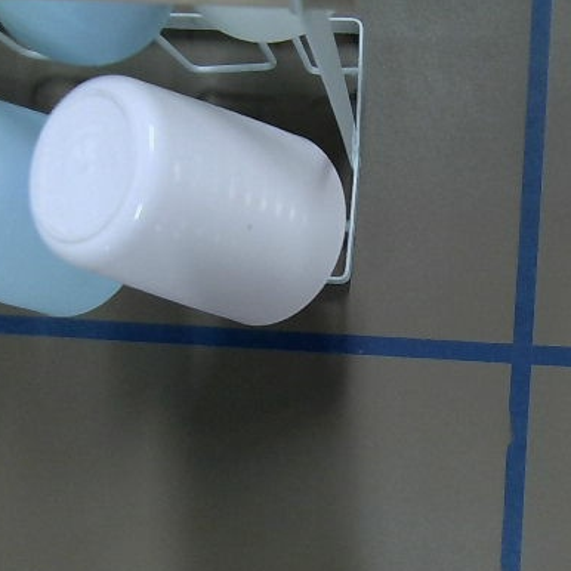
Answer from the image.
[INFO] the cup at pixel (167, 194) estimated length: 4 inches
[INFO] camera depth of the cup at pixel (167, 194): 8 inches
